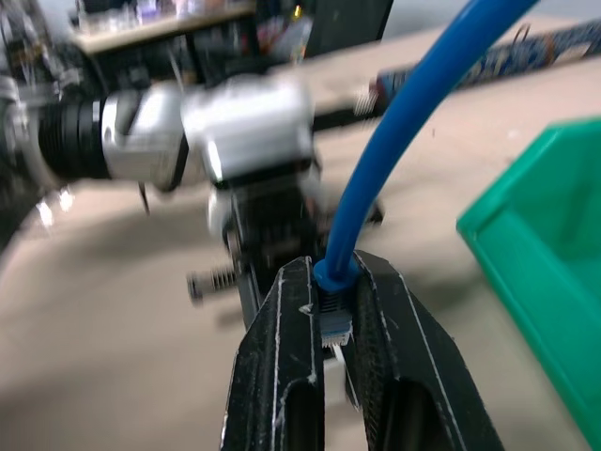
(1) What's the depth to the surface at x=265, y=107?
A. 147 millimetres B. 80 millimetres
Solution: A.
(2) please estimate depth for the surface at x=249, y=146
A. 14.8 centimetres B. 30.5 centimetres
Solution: A.
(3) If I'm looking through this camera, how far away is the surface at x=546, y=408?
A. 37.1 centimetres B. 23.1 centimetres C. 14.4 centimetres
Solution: C.
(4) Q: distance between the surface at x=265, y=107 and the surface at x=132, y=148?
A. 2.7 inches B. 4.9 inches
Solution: B.
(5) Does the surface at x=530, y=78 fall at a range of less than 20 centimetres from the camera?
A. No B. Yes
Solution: A.
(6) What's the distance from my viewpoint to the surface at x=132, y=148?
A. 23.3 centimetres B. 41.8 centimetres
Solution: A.
